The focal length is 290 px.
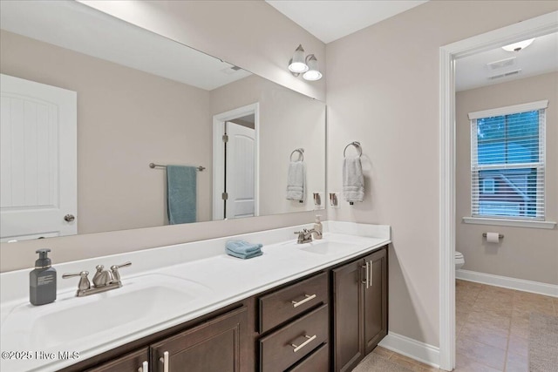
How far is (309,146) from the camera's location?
2389 millimetres

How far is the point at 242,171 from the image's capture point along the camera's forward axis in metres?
1.86

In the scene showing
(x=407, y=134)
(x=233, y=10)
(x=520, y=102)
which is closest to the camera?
(x=233, y=10)

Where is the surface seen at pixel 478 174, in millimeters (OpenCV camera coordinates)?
(2572, -146, 3693)

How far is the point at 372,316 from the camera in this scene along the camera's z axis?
1.94 meters

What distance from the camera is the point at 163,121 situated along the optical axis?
146 centimetres

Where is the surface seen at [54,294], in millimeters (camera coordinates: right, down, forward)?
(-786, 379, 1002)

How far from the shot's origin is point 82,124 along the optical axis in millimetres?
1198

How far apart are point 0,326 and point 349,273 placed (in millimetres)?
1481

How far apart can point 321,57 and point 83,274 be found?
2.33m

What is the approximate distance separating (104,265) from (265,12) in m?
1.83

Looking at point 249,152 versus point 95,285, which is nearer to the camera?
point 95,285

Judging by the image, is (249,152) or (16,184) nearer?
(16,184)

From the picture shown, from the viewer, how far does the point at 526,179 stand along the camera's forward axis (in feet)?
11.0

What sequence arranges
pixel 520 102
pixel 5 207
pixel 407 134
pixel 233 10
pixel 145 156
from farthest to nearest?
pixel 520 102
pixel 407 134
pixel 233 10
pixel 145 156
pixel 5 207

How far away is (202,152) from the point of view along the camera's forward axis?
1630 mm

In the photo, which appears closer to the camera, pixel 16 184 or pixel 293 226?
pixel 16 184

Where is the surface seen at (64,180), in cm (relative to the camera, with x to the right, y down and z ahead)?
(-87, -2, 116)

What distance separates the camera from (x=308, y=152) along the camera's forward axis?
2363mm

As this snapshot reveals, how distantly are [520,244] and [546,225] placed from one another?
13.5 inches

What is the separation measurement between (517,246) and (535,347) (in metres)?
1.59

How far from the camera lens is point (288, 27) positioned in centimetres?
216

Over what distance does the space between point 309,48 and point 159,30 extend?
4.36 ft
